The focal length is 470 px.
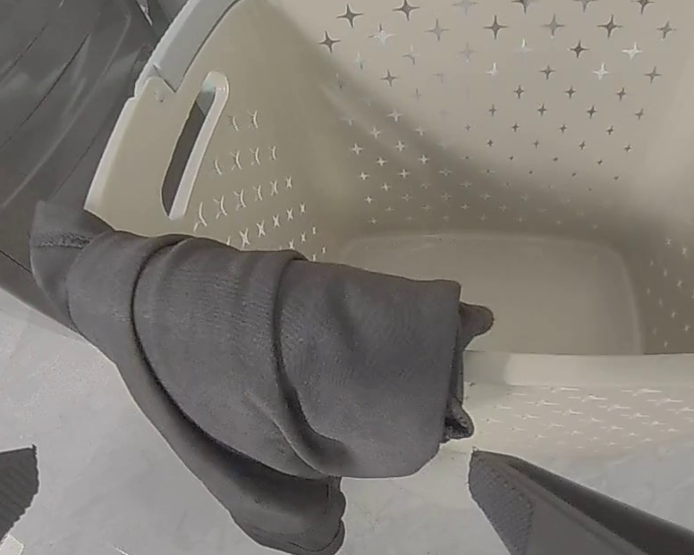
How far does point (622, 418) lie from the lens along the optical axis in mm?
254

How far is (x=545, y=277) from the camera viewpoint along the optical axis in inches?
19.74

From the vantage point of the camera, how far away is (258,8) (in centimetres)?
28.4

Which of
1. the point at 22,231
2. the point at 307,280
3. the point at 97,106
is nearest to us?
the point at 307,280

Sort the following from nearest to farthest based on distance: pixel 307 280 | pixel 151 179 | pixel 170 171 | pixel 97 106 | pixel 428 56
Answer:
pixel 307 280
pixel 151 179
pixel 170 171
pixel 428 56
pixel 97 106

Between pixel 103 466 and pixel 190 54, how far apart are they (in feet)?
1.56

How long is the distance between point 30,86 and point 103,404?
38.7 cm

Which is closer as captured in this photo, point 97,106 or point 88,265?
point 88,265

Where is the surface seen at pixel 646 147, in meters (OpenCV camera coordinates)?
(0.255, -0.100, 0.358)

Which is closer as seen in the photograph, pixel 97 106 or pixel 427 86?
pixel 427 86

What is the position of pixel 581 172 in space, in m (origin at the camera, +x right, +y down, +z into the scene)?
(0.217, -0.090, 0.408)

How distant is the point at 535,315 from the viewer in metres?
0.49

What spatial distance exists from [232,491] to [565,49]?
349mm

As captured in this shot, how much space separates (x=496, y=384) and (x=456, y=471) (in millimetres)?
311

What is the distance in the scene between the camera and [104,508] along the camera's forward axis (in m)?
0.46

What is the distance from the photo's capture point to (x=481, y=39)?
0.31 meters

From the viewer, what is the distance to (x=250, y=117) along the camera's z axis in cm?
31.8

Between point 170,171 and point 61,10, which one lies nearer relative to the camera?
point 170,171

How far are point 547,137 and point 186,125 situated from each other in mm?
296

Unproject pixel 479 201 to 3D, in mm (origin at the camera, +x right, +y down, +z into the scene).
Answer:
(140, -77, 482)

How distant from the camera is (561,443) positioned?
1.128ft

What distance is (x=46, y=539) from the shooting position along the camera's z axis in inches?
17.66

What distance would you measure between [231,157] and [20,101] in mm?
246
